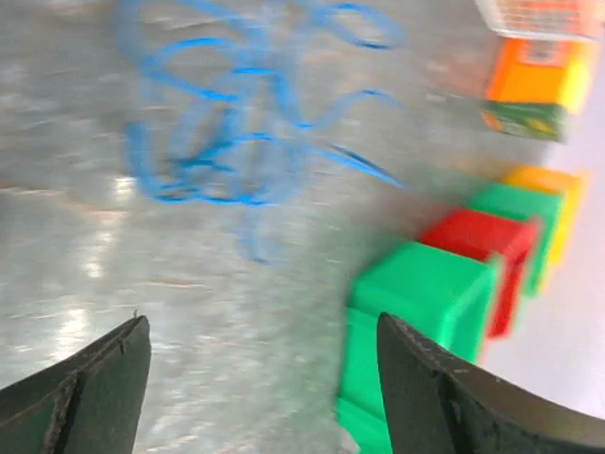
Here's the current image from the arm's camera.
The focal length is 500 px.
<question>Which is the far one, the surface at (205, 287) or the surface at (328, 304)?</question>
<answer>the surface at (328, 304)</answer>
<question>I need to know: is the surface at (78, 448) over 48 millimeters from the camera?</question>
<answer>yes</answer>
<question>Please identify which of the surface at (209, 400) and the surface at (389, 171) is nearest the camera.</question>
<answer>the surface at (209, 400)</answer>
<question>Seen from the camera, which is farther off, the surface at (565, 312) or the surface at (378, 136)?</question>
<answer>the surface at (565, 312)</answer>
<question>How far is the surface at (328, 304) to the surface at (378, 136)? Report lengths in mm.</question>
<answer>125 millimeters</answer>
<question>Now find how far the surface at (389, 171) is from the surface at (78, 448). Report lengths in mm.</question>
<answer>331 millimeters</answer>
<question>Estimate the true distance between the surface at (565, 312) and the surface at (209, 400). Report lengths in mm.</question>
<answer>719 millimeters</answer>
